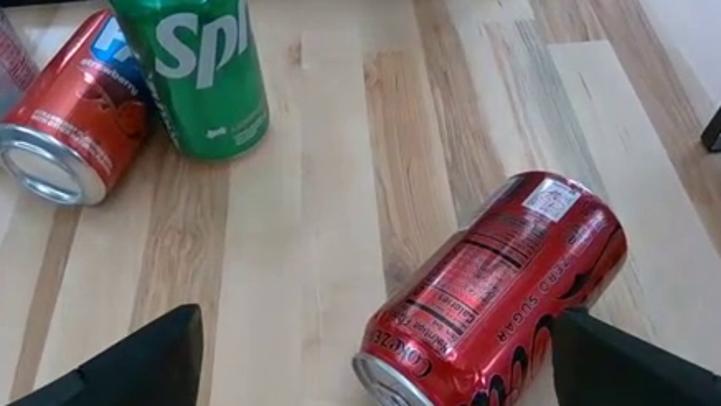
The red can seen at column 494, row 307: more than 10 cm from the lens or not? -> yes
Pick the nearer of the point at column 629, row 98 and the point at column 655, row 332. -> point at column 655, row 332
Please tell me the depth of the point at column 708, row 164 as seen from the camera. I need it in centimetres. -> 31.9
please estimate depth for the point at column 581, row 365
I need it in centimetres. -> 9.1
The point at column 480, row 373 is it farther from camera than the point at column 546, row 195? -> no
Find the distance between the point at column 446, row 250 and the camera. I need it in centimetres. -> 22.7
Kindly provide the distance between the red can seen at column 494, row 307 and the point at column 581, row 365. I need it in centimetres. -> 11.1
